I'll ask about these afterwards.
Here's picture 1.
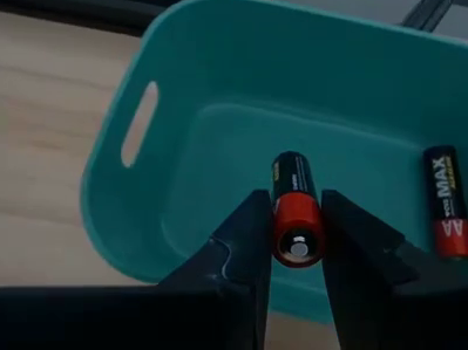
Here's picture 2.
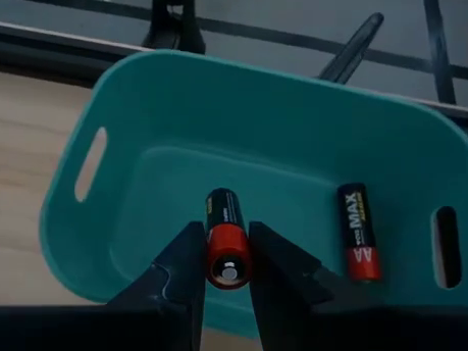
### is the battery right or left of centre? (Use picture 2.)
right

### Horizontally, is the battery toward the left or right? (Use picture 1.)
right

